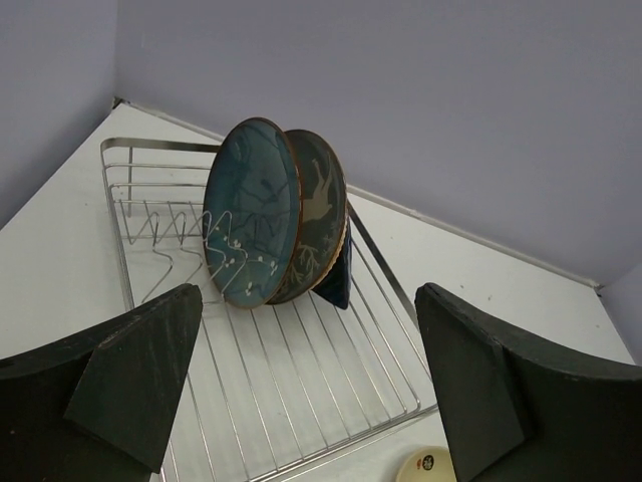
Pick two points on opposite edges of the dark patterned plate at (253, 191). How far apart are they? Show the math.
Actual size: about 20.8 cm
Opposite edges: (237, 305), (266, 120)
Apparent size = sqrt((266 - 237)^2 + (305 - 120)^2) = 187 px
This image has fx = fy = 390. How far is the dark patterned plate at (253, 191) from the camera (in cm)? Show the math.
Distance from the camera = focal length * actual size / apparent size = 390 * 20.8 / 187 = 43.4 cm
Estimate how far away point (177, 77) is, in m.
0.673
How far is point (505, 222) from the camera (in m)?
0.858
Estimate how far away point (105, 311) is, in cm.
42.4
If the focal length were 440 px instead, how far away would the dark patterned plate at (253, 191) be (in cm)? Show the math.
Distance from the camera = focal length * actual size / apparent size = 440 * 20.8 / 187 = 48.9 cm
